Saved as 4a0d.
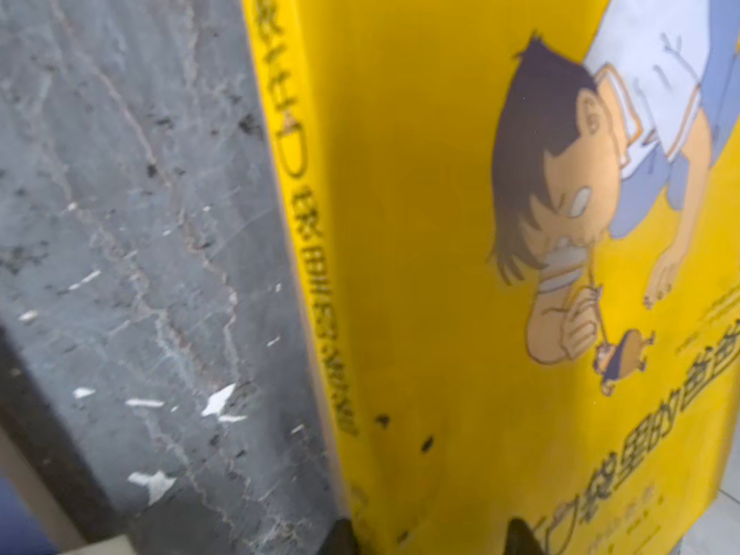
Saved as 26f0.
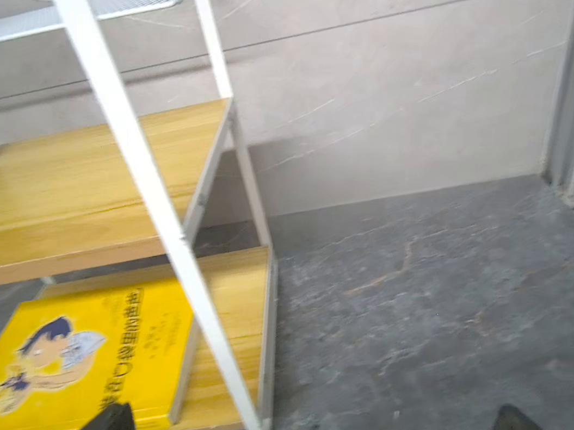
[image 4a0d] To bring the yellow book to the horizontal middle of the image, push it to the left.
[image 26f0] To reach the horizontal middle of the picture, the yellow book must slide right.
